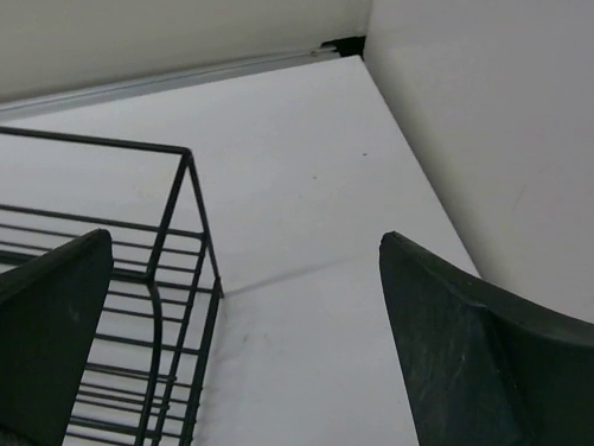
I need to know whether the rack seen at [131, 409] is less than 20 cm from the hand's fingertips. No
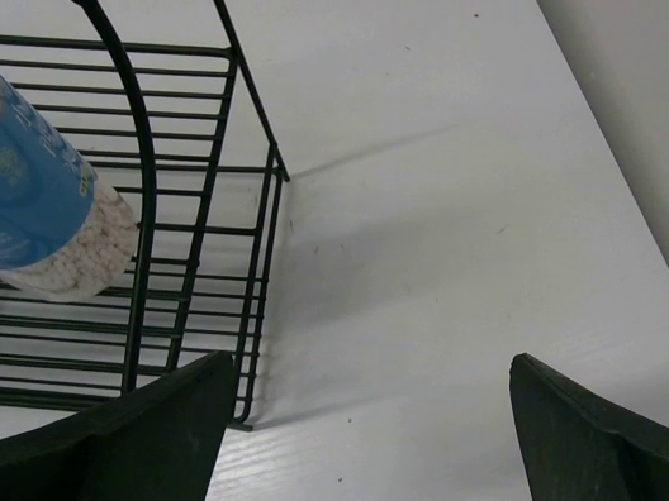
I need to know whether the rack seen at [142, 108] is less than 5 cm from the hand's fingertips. No
